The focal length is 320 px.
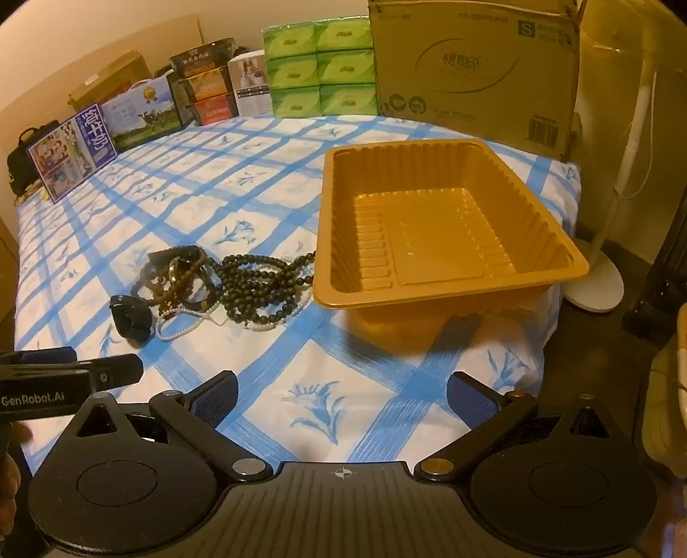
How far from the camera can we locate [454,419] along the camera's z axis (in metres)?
0.204

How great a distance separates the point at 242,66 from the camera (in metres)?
0.637

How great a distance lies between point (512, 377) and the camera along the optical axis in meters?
0.226

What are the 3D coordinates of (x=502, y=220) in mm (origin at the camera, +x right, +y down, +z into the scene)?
(171, -81, 309)

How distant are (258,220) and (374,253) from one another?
16.7 cm

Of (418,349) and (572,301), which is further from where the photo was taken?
(572,301)

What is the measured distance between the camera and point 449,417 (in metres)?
0.204

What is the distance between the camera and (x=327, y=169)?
0.341m

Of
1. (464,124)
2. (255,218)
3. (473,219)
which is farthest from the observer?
(464,124)

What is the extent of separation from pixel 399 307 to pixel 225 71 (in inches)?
33.66

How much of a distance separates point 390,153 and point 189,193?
34.3cm

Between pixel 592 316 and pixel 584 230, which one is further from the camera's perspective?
pixel 584 230

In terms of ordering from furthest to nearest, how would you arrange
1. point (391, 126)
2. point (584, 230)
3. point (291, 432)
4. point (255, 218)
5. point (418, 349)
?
point (584, 230) → point (391, 126) → point (255, 218) → point (418, 349) → point (291, 432)

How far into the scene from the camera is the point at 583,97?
0.618m

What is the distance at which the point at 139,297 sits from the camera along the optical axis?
32.7 centimetres

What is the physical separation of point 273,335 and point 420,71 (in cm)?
55.2

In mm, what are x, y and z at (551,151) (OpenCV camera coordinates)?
(369, -257, 437)

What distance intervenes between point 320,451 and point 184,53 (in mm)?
991

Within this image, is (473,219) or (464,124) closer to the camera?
(473,219)

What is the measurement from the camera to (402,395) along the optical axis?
223 mm

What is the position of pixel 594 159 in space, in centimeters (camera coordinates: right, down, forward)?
(81.0, -44.3, 72.2)

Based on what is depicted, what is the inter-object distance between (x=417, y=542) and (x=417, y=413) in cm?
18.6

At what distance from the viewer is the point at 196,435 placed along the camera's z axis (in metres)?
0.064
